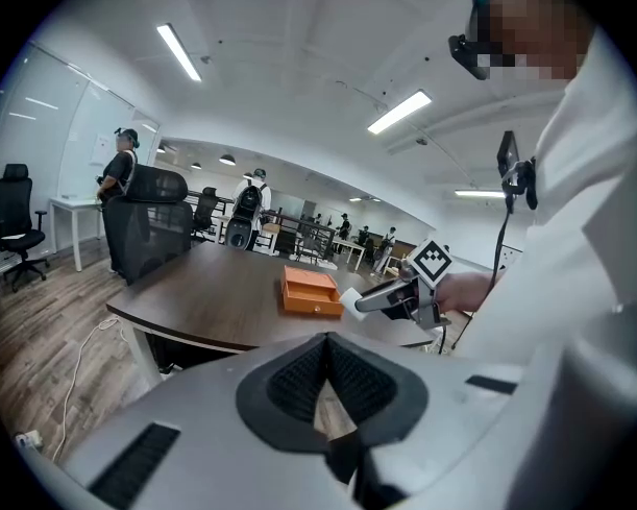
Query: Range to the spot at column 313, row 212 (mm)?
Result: around 4968 mm
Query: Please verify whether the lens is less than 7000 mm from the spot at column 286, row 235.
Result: yes
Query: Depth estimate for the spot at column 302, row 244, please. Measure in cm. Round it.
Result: around 347 cm
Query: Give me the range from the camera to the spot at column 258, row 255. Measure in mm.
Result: around 1027 mm
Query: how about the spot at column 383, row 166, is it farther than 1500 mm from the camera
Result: yes
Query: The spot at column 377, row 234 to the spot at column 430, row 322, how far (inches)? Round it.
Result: around 221 in
